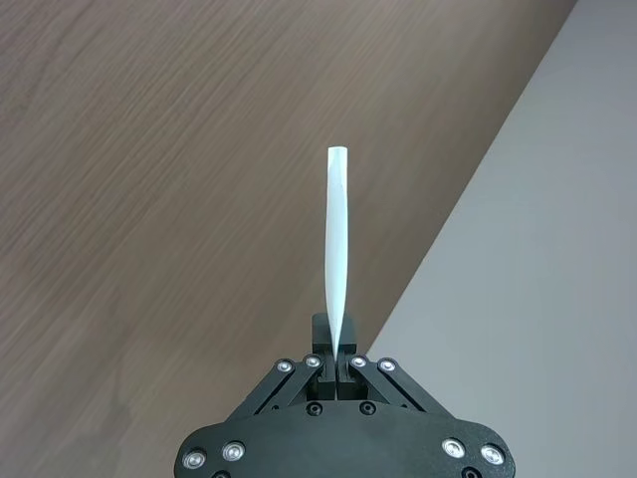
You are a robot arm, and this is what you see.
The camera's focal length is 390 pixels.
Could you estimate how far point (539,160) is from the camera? 0.669 meters
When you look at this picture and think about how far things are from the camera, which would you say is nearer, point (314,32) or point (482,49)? point (314,32)
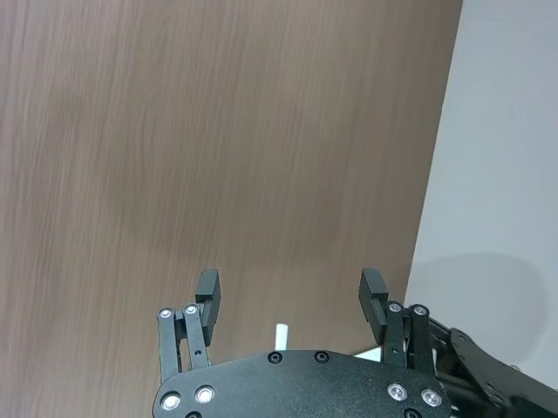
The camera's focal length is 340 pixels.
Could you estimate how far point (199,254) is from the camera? 0.413 meters
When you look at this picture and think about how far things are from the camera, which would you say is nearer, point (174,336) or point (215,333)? point (174,336)
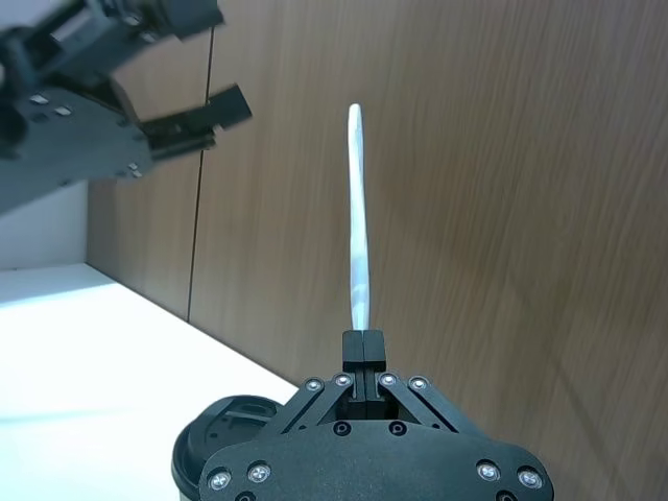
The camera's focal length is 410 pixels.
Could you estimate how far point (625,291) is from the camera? 0.309 meters
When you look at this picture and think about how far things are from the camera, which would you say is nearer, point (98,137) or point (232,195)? point (98,137)
